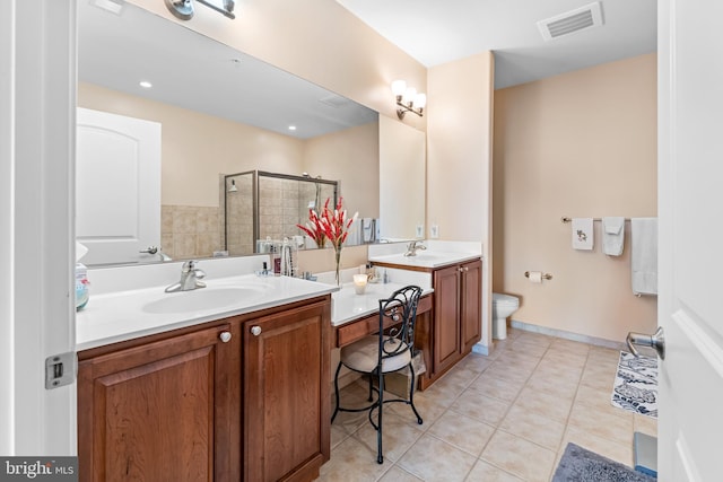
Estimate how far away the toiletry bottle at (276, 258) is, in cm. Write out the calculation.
Edge pixels: (276, 242), (275, 275)
True span: about 18.9 cm
Span in the image = sqrt((276 - 275)^2 + (275 - 242)^2) = 33 px
Focal length: about 320 px
Distance from the camera = focal length * true span / span in the image = 320 * 18.9 / 33 = 183.3 cm
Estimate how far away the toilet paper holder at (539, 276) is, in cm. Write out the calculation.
Edge pixels: (523, 275), (552, 276)
True span: about 30.2 cm
Span in the image = sqrt((552 - 523)^2 + (276 - 275)^2) = 29 px
Distance from the camera = focal length * true span / span in the image = 320 * 30.2 / 29 = 333.2 cm
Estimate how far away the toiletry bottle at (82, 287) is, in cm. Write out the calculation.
Edge pixels: (81, 262), (80, 310)
True span: about 16.5 cm
Span in the image = sqrt((81 - 80)^2 + (310 - 262)^2) = 48 px
Distance from the camera = focal length * true span / span in the image = 320 * 16.5 / 48 = 110.0 cm
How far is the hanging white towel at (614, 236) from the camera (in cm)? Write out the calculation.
Edge pixels: (613, 216), (613, 256)
True span: about 36.3 cm
Span in the image = 256 - 216 = 40 px
Distance from the camera = focal length * true span / span in the image = 320 * 36.3 / 40 = 290.4 cm
